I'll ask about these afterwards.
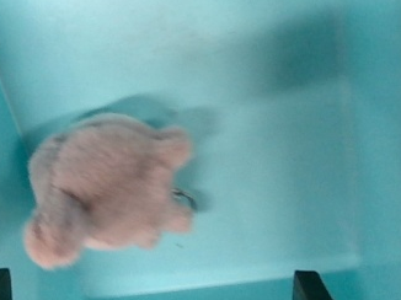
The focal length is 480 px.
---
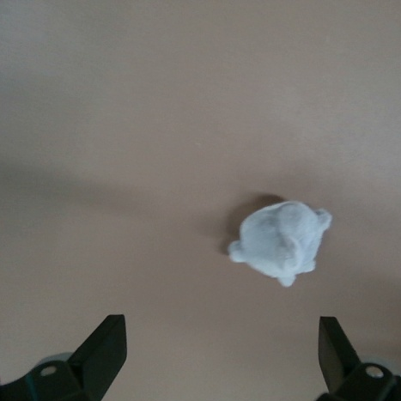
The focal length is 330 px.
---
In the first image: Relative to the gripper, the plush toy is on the left.
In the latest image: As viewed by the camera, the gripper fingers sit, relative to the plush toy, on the left.
